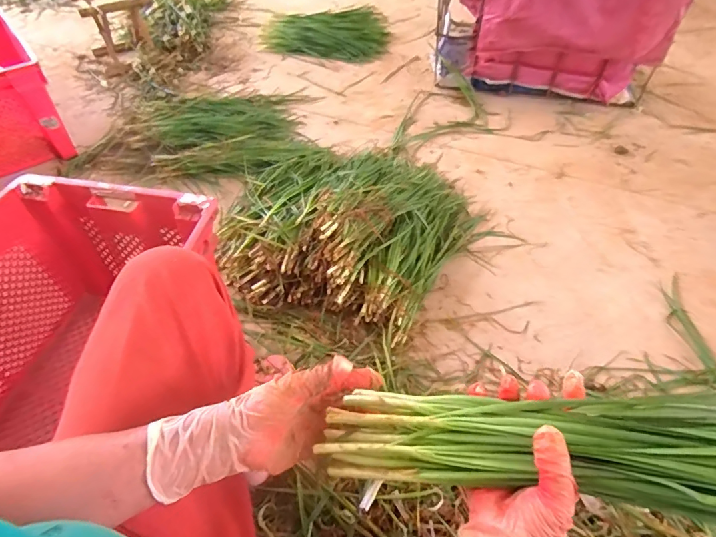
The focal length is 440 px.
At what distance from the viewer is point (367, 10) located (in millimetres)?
2148

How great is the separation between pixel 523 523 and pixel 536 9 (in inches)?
58.99

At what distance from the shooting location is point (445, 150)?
1425 mm

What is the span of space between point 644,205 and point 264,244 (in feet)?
3.450

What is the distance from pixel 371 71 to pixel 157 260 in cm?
152.3

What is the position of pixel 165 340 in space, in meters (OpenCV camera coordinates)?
(-0.206, 0.076, 0.474)

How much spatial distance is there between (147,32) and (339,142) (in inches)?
43.25

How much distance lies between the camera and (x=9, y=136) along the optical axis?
4.278ft

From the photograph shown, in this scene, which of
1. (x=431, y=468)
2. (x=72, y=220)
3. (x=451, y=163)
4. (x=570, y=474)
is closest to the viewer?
(x=570, y=474)

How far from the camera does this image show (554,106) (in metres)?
1.583

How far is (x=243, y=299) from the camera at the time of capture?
1.044 meters

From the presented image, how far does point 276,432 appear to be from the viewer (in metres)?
0.409

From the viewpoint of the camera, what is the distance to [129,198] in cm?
86.2

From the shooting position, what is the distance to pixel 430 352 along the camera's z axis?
0.948 m

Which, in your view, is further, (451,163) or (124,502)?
(451,163)

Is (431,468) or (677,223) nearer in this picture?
(431,468)

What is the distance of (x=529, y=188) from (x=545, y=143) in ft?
0.751

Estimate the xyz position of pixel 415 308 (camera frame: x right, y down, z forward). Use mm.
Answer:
(132, 91, 1008)

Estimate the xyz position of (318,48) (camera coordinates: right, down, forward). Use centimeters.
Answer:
(-17.0, -94.3, 185.7)

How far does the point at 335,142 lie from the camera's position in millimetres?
1444

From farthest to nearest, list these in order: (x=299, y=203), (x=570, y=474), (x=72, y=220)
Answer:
(x=299, y=203) → (x=72, y=220) → (x=570, y=474)

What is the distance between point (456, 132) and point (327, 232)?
0.753 metres

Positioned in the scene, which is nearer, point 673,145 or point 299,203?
point 299,203
